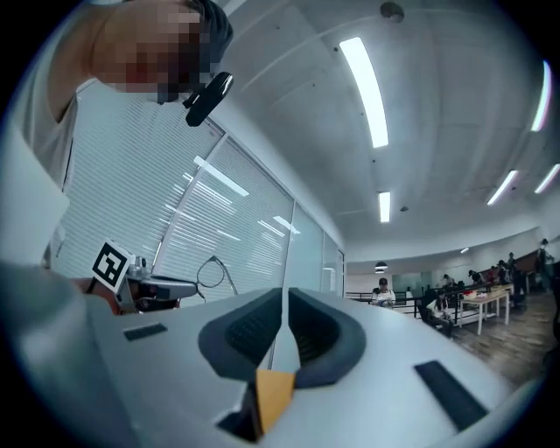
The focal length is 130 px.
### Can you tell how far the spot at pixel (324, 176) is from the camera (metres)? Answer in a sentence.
The spot at pixel (324, 176) sits 2.896 m from the camera.

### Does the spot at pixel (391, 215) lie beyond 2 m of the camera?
yes

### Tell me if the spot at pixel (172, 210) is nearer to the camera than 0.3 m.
no

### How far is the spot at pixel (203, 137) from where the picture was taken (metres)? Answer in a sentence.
The spot at pixel (203, 137) is at a depth of 0.804 m.

